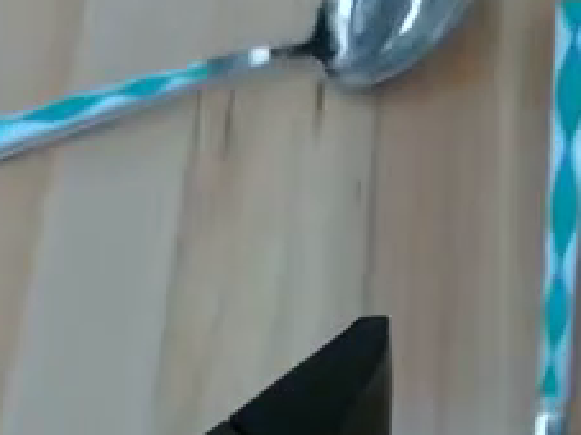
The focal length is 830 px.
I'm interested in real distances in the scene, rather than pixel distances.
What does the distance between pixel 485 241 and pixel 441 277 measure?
14 millimetres

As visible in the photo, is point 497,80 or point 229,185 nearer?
point 497,80

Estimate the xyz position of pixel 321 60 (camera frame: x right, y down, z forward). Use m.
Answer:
(0.009, -0.043, 0.228)

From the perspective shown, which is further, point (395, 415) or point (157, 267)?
point (157, 267)

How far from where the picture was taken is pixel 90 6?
27.0 cm

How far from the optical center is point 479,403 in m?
0.185

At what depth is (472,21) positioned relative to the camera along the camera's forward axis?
21.7 cm

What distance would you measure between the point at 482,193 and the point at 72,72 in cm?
13.3

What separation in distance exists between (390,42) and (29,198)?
0.115m

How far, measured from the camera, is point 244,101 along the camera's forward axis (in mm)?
236

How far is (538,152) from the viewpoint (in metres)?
0.198

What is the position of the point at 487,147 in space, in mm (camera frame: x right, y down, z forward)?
(50, -18, 204)

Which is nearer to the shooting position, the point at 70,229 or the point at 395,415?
the point at 395,415

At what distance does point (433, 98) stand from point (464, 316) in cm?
5.9

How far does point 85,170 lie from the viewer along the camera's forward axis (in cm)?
25.0

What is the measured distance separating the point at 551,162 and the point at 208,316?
9.5 centimetres

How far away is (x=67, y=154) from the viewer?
254mm

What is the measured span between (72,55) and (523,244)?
0.151m

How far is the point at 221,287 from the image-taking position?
22.0 cm

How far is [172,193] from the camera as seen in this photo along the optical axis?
0.773 ft

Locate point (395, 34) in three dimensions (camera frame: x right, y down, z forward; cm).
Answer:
(2.7, -4.7, 21.0)
